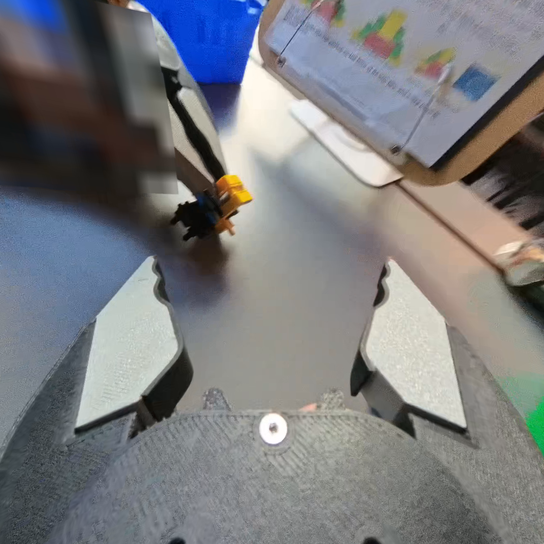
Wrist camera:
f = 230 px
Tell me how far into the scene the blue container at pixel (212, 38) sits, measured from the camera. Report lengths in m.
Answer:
0.314 m
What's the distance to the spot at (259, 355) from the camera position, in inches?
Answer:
7.1 in
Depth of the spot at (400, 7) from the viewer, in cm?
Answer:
25.1 cm
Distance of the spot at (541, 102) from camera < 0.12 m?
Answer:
No
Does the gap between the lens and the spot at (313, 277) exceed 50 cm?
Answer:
No
